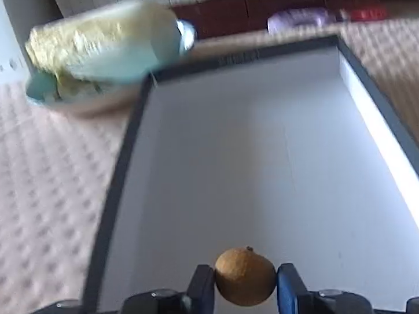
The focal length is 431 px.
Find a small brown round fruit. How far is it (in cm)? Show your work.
Position in the image: (245, 284)
Endpoints: (214, 276), (275, 276)
Size in pixels = 275 - 214 = 61 px
Physical size ≈ 1.8 cm
Depth = focal length · physical size / size in pixels = 431 · 1.8 / 61 = 12.7 cm
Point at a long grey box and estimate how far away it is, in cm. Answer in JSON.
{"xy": [236, 161], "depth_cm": 29.9}
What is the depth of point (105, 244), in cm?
21.5
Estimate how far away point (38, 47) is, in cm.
45.5
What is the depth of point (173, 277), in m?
0.229
